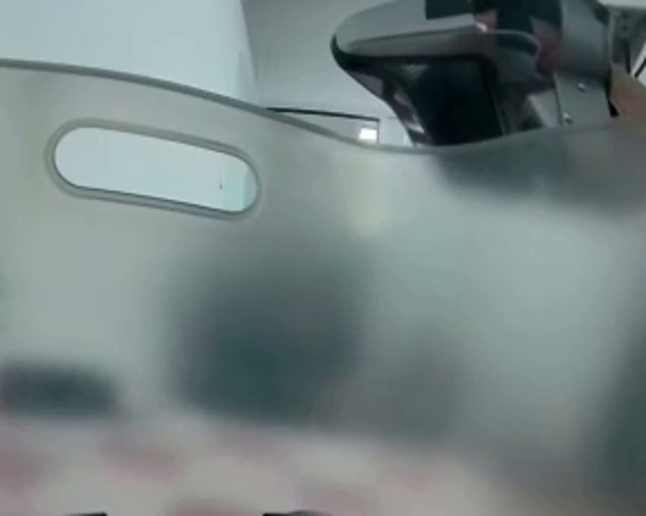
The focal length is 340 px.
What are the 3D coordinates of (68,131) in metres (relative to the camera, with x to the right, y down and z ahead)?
(-0.088, -0.054, 0.103)

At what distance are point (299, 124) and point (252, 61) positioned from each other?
8.552ft

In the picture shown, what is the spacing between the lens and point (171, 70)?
88.8cm

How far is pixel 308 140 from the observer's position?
0.168 m

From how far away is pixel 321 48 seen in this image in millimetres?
2736

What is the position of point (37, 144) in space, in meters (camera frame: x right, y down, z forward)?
(-0.099, -0.050, 0.097)

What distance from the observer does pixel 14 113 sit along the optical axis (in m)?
0.091

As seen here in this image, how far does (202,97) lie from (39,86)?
0.065 metres

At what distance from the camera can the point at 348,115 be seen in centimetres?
295.9

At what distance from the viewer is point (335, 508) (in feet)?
0.708

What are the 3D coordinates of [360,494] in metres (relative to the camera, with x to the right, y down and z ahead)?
(0.040, 0.174, 0.225)

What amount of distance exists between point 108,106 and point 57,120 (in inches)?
0.80

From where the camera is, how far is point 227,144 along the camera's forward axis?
14.1 centimetres

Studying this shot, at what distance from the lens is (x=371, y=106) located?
9.627 ft

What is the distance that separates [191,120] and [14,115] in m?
0.069

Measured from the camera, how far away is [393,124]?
118.81 inches
